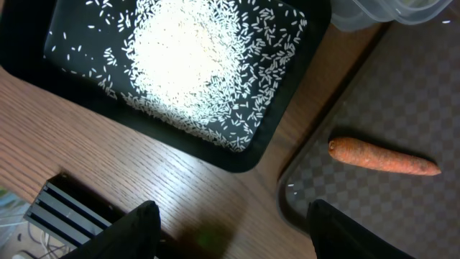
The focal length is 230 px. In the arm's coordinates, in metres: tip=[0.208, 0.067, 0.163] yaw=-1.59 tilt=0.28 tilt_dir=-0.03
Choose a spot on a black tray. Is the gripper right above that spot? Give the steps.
Black tray: at (27, 14)
Spot straight below the gripper: (230, 133)
Gap right in the picture ≈ -0.197 m
Gap up in the picture ≈ 0.118 m
Picture right, in the arm's axes = (cos(yaw), sin(yaw)) = (cos(-1.59), sin(-1.59)) = (-0.019, -1.000)
Picture up, in the arm's axes = (-sin(yaw), cos(yaw)) = (1.000, -0.019)
Move = gap right × picture right + gap up × picture up = -0.197 × (-0.019, -1.000) + 0.118 × (1.000, -0.019) = (0.122, 0.195) m
Target = tip + move = (0.208, 0.067) + (0.122, 0.195) = (0.330, 0.262) m
Length of the move = √(0.122² + 0.195²) = 0.230 m
Lined up (within 0.02 m)? 0.230 ≥ 0.02, so no
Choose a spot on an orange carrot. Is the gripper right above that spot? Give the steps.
Orange carrot: at (356, 153)
Spot straight below the gripper: (230, 133)
Gap right in the picture ≈ 0.130 m
Gap up in the picture ≈ -0.015 m
Picture right, in the arm's axes = (cos(yaw), sin(yaw)) = (cos(-1.59), sin(-1.59)) = (-0.019, -1.000)
Picture up, in the arm's axes = (-sin(yaw), cos(yaw)) = (1.000, -0.019)
Move = gap right × picture right + gap up × picture up = 0.130 × (-0.019, -1.000) + (-0.015) × (1.000, -0.019) = (-0.017, -0.130) m
Target = tip + move = (0.208, 0.067) + (-0.017, -0.130) = (0.191, -0.063) m
Length of the move = √((-0.017)² + (-0.130)²) = 0.131 m
Lined up (within 0.02 m)? 0.131 ≥ 0.02, so no
